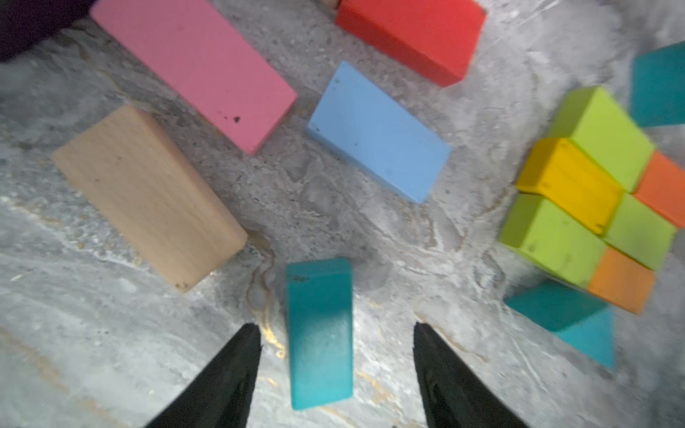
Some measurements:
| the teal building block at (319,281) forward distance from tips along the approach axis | 1.4 centimeters |
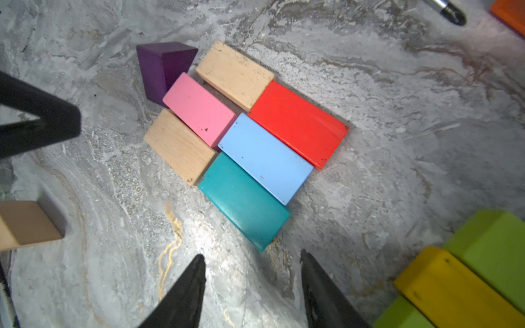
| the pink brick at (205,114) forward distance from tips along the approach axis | 7.2 centimeters |
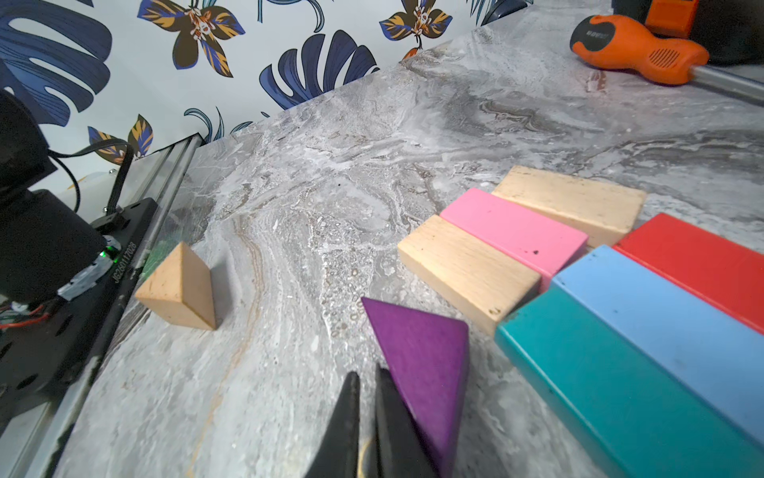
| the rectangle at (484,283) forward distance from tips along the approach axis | 2.9 centimeters |
